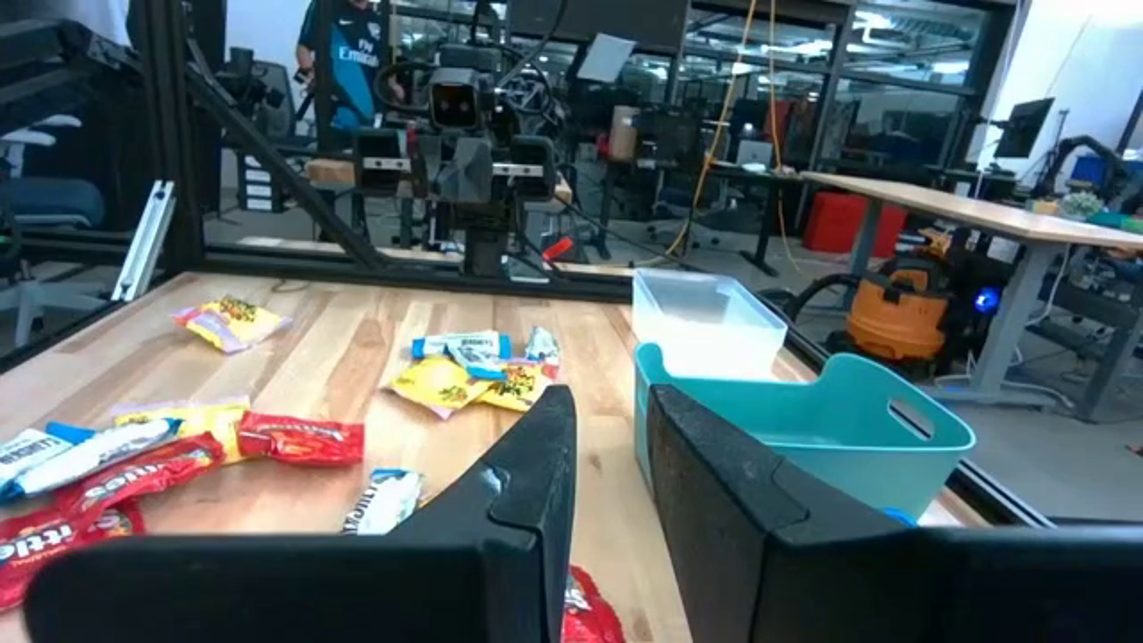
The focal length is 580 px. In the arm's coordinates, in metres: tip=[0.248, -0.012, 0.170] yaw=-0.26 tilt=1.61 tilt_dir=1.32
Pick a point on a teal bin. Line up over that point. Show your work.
Teal bin: pixel (854, 425)
Where the gripper would land: below the image
Error right in the image ≈ 0.236 m
Error up in the image ≈ 0.314 m
Image right, in the arm's axes = (cos(yaw), sin(yaw)) = (cos(-0.26), sin(-0.26)) = (0.966, -0.257)
Image up, in the arm's axes = (-sin(yaw), cos(yaw)) = (0.257, 0.966)
Move = error right × image right + error up × image up = 0.236 × (0.966, -0.257) + 0.314 × (0.257, 0.966) = (0.309, 0.243) m
New position = tip + move = (0.248, -0.012) + (0.309, 0.243) = (0.557, 0.231) m
Length of the move = √(0.309² + 0.243²) = 0.393 m
Lined up to begin with (within 0.02 m)? 0.393 ≥ 0.02, so no
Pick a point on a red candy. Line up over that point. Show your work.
Red candy: pixel (295, 440)
Where the gripper would land: below the image
Error right in the image ≈ -0.168 m
Error up in the image ≈ 0.231 m
Image right, in the arm's axes = (cos(yaw), sin(yaw)) = (cos(-0.26), sin(-0.26)) = (0.966, -0.257)
Image up, in the arm's axes = (-sin(yaw), cos(yaw)) = (0.257, 0.966)
Move = error right × image right + error up × image up = -0.168 × (0.966, -0.257) + 0.231 × (0.257, 0.966) = (-0.103, 0.266) m
New position = tip + move = (0.248, -0.012) + (-0.103, 0.266) = (0.145, 0.254) m
Length of the move = √((-0.103)² + 0.266²) = 0.285 m
Lined up to begin with (within 0.02 m)? 0.285 ≥ 0.02, so no
